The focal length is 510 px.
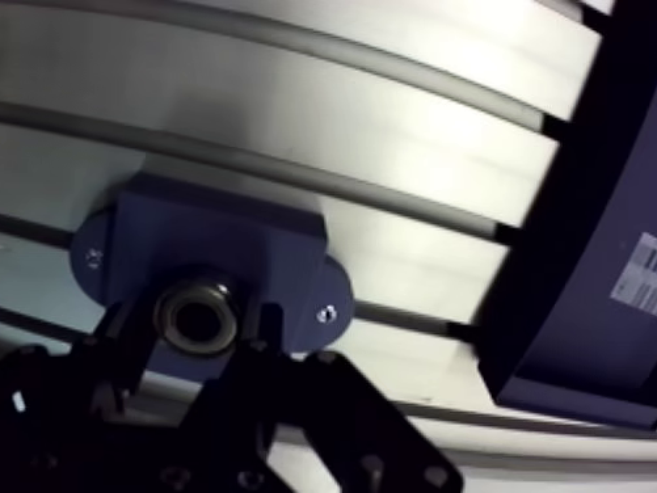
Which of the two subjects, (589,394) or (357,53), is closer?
(357,53)

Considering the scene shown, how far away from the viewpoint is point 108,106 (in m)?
0.170

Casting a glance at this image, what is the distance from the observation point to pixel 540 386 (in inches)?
8.10

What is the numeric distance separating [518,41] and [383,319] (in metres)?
0.131

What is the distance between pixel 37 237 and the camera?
0.632 feet

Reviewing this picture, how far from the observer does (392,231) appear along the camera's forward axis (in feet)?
0.659

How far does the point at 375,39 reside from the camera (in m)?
0.169

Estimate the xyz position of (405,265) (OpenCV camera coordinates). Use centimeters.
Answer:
(3.2, 0.8, 20.7)

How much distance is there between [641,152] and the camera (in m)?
0.187

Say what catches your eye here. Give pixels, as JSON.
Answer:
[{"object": "dark tray", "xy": [626, 171]}]

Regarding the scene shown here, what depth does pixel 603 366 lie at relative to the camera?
0.768ft

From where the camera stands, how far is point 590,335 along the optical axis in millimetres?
224

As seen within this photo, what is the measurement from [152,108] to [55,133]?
4.3 cm

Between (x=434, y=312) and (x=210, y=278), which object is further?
(x=434, y=312)

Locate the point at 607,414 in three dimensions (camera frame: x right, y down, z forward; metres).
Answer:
(0.145, 0.084, 0.219)

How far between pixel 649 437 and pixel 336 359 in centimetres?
29.0

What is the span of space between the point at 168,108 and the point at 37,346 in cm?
9.7
